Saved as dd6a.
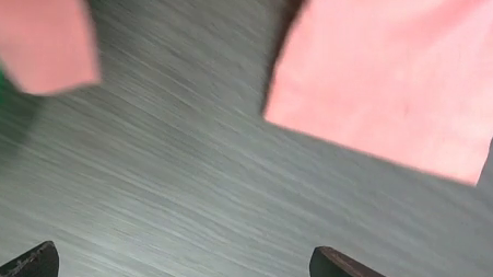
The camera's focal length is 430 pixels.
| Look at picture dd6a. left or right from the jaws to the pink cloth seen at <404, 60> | Right |
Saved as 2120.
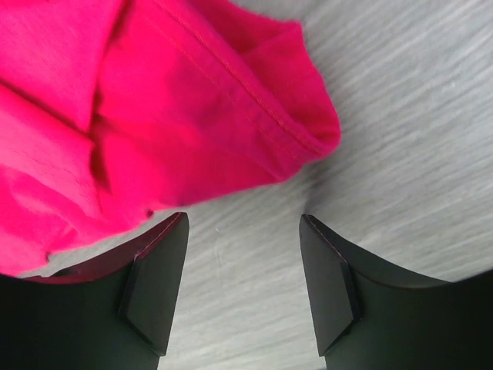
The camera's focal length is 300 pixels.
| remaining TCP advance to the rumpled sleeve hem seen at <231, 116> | 0.025m |
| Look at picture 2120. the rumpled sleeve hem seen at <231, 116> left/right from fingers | 0.004m left |
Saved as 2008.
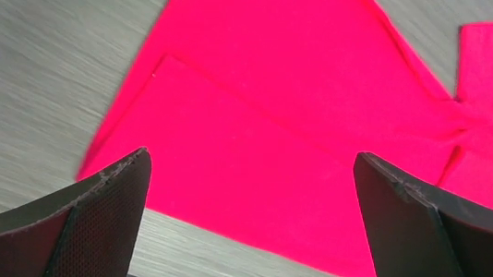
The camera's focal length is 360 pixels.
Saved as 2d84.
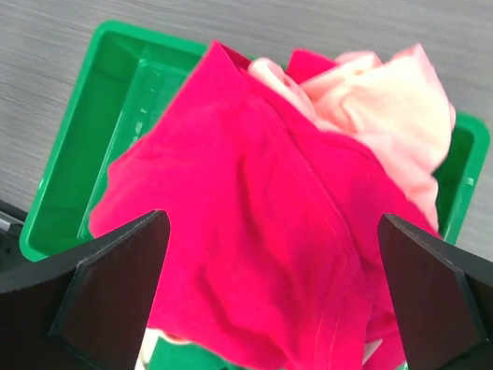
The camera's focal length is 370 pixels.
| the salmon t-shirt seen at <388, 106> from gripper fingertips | 0.156m |
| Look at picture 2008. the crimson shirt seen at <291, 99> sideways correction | 0.035m right |
